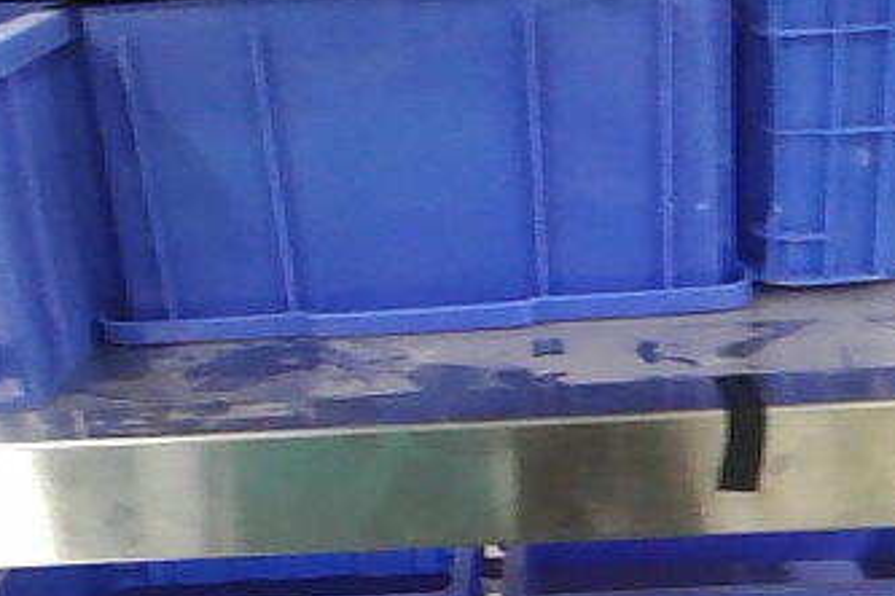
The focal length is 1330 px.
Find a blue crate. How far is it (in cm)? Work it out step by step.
Location: (436, 154)
Opposite edges: (113, 179), (730, 133)
Apparent size = √((730 − 113)² + (179 − 133)²) = 619 px
Actual size ≈ 32.5 cm
Depth = focal length × actual size ÷ apparent size = 1330 × 32.5 ÷ 619 = 69.8 cm
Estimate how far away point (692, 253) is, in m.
0.713
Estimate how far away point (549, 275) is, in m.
0.718
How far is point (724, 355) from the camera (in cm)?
63.6
